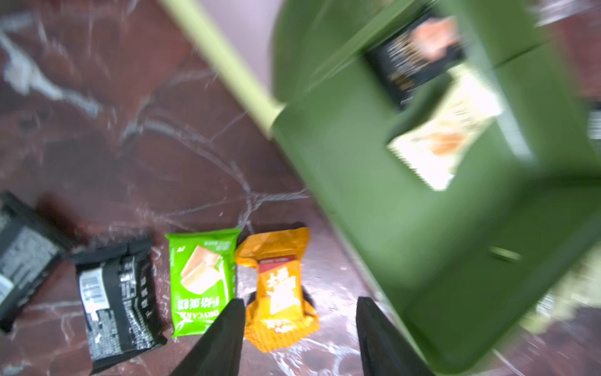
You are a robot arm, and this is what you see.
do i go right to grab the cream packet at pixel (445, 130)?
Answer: Yes
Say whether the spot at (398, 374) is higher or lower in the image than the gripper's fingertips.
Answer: Lower
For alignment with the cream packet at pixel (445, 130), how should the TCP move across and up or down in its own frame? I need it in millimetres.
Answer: Right 117 mm, then up 50 mm
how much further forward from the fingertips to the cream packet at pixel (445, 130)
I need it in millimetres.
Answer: ~107 mm
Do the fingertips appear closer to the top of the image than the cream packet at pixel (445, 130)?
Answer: No
